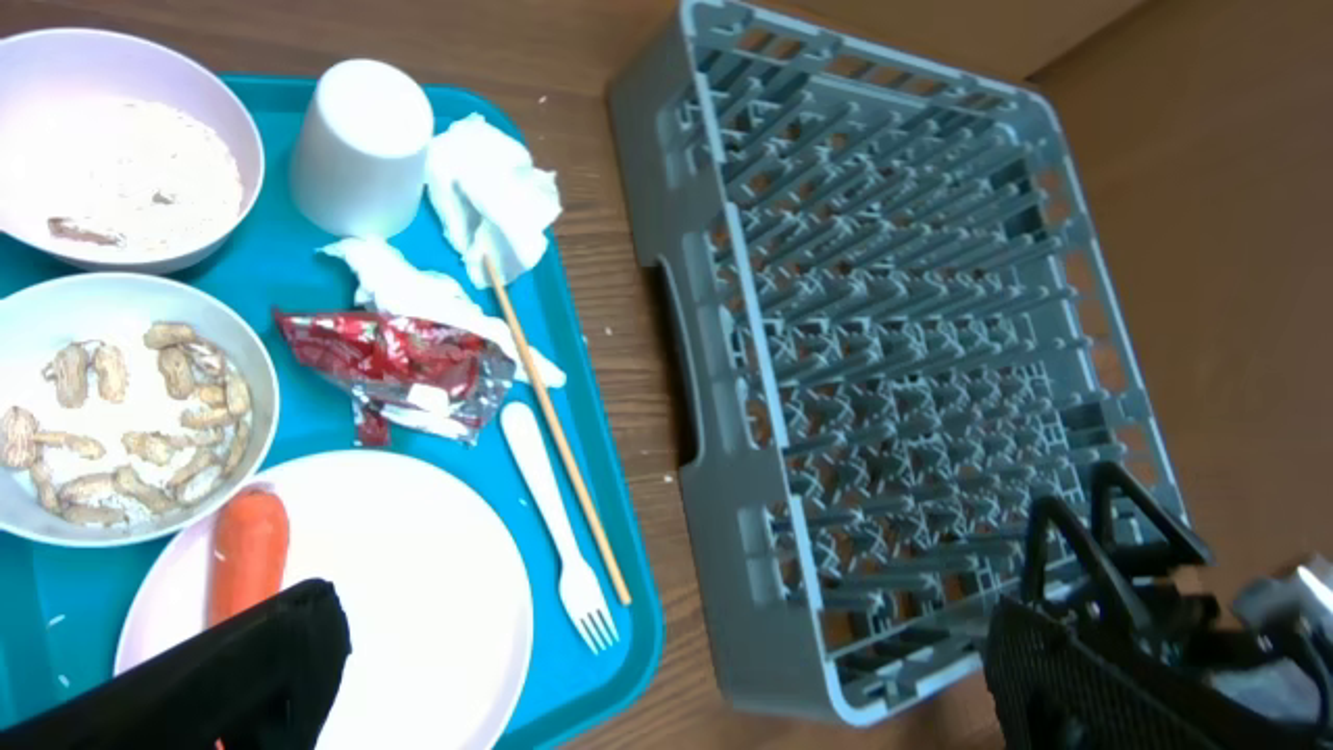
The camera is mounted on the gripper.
[request] Is the cup at (359, 157) narrow enough to fit between gripper fingers that open to 2.7 cm? Write 1 for yes and 0 for no.
[reply] 0
[request] Which side of the image would the cup at (359, 157) move toward on its way to the small white bowl at (90, 305), the left or the right?
[reply] left
[request] For the plate at (400, 534), the stationary target, which direction must the small white bowl at (90, 305) be moved horizontally in the image?
[reply] right
